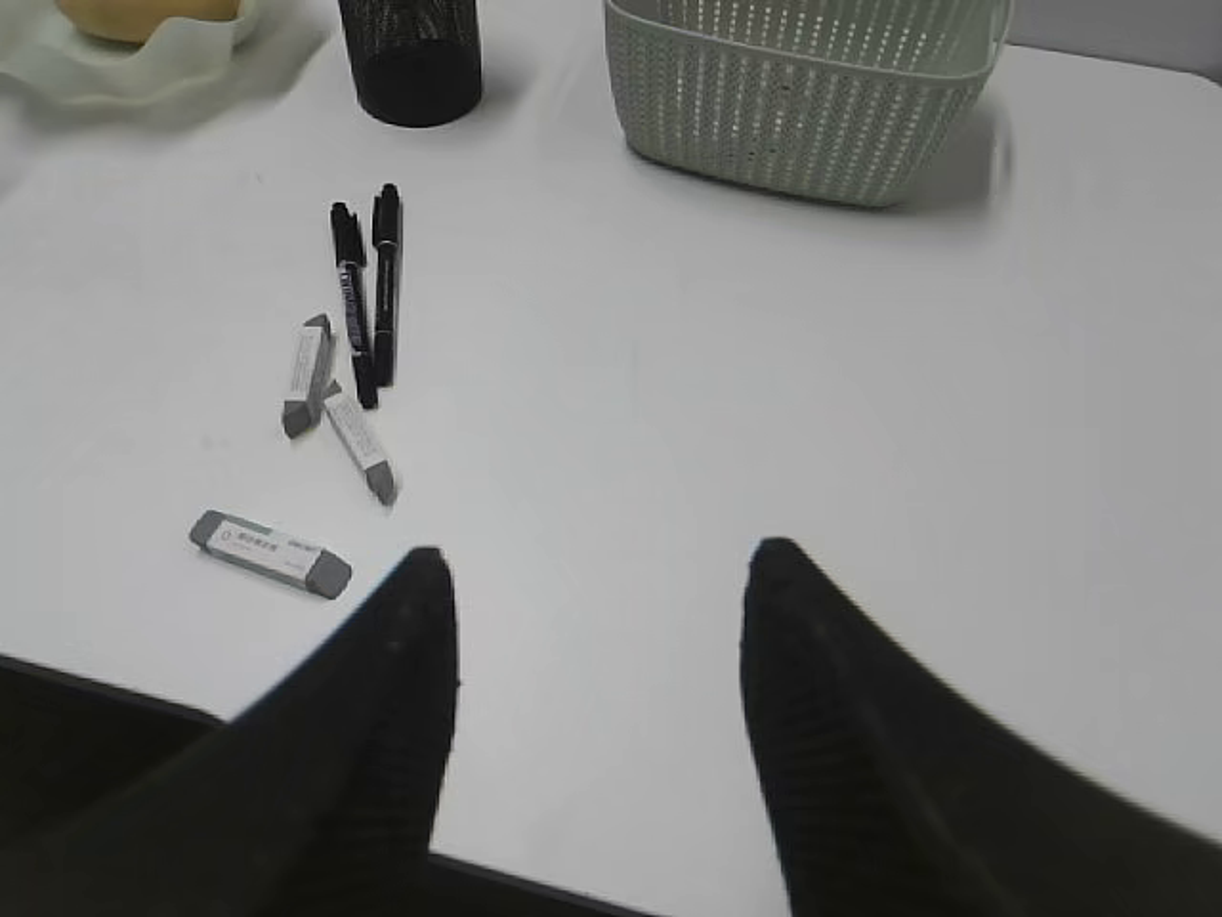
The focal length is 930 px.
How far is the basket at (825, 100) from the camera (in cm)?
46.9
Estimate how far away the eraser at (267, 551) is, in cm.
36.5
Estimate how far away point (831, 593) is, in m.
0.10
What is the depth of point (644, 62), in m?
0.47
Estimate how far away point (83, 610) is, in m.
0.36
